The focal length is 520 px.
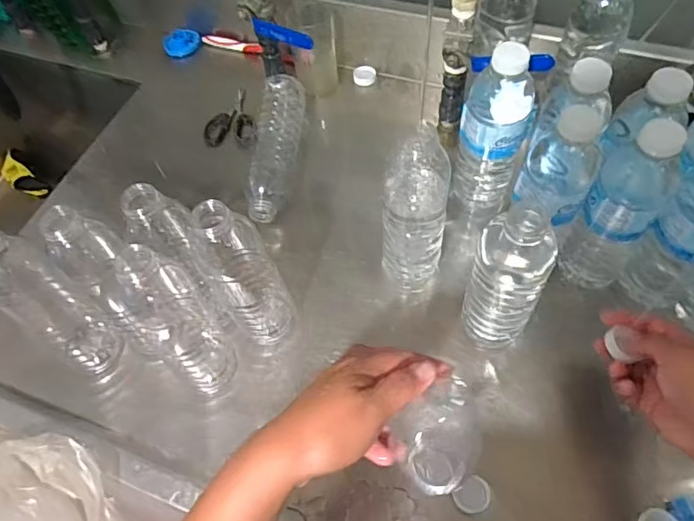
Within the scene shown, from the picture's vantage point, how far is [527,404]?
0.50 m

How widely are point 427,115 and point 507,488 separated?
1.572ft

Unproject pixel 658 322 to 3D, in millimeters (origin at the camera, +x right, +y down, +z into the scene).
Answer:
(262, 52, 438)

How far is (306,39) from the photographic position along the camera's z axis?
0.59m

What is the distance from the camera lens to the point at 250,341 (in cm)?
55.4

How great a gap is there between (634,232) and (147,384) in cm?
51.9

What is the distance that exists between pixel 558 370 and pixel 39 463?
0.52 meters

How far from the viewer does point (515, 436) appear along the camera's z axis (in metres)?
0.48

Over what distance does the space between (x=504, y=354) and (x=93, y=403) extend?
1.405ft

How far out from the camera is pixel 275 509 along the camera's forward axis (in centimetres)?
28.7

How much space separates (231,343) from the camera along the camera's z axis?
553 mm

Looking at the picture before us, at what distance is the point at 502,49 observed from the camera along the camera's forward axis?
0.46 m

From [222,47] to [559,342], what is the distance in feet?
2.09

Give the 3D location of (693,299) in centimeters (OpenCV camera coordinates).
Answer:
(35.0, 3.9, 52.8)

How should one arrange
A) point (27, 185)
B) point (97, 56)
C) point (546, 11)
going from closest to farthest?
point (546, 11) < point (97, 56) < point (27, 185)

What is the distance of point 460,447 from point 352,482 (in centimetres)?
10.4

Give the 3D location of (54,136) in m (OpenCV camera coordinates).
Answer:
(-0.674, -0.286, 1.204)

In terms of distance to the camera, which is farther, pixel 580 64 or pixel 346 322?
pixel 346 322

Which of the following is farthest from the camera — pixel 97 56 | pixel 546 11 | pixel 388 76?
pixel 97 56

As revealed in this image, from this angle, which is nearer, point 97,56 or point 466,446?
point 466,446

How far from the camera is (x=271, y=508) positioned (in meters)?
0.29

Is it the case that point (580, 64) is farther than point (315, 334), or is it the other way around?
point (315, 334)

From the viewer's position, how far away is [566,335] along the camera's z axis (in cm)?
54.6
